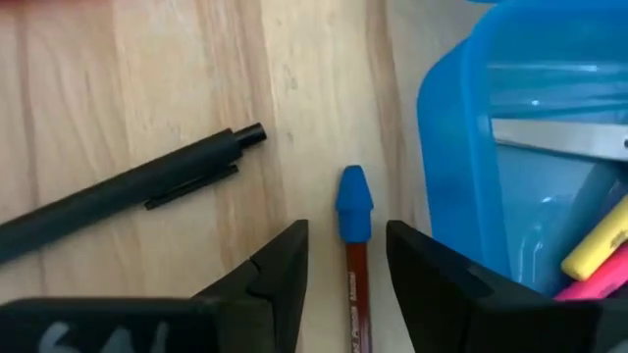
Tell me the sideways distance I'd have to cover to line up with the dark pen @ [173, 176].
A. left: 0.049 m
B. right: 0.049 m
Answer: A
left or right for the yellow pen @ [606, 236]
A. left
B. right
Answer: B
